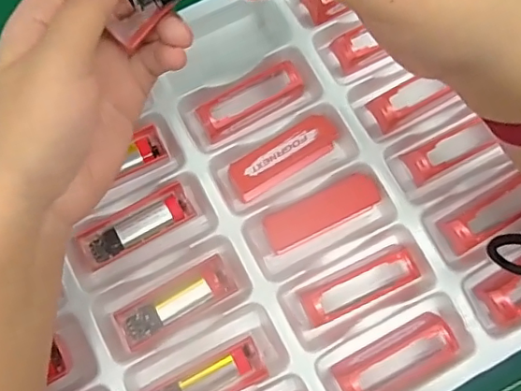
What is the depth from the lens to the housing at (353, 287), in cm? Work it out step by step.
Edges: (304, 313), (414, 260)
Real span parallel to the image plane ≈ 8.2 cm
Span in pixels = √((414 - 304)² + (313 - 260)²) = 122 px
Focal length ≈ 550 px
Depth = focal length · real span / span in pixels = 550 · 8.2 / 122 = 37.0 cm
